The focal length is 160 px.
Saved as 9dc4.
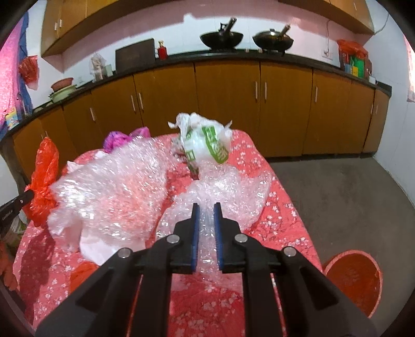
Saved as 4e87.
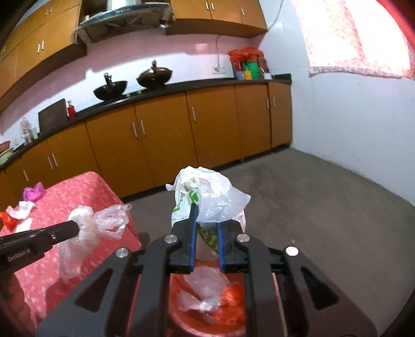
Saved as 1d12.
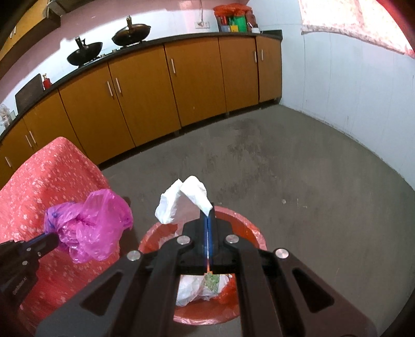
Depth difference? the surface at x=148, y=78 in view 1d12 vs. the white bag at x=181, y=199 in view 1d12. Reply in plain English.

Estimated 75.2 cm.

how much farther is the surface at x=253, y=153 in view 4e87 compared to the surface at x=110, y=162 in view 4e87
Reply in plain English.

48.7 cm.

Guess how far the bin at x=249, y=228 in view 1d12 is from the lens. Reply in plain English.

Somewhere near 31.7 cm.

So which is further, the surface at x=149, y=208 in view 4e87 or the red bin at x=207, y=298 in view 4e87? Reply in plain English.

The surface at x=149, y=208 in view 4e87 is the more distant one.

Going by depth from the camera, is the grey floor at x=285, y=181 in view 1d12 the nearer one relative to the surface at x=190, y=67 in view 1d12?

Yes.

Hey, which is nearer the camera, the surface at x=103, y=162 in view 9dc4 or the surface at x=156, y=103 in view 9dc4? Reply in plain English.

The closer one is the surface at x=103, y=162 in view 9dc4.

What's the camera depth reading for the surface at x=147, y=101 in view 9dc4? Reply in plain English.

Estimated at 88.7 cm.

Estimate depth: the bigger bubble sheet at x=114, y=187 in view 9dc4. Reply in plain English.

The bigger bubble sheet at x=114, y=187 in view 9dc4 sits about 15.4 cm away.

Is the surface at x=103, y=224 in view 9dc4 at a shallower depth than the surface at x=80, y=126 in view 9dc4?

Yes.

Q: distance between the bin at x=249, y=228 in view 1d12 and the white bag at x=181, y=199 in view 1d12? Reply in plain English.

roughly 24.4 cm

